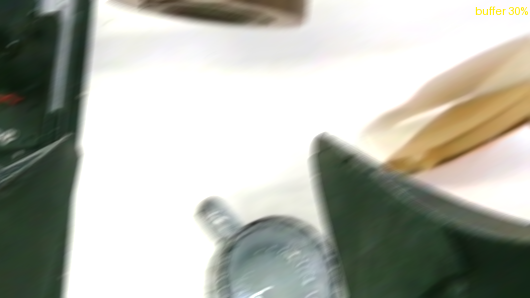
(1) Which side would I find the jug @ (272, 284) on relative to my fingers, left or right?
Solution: right
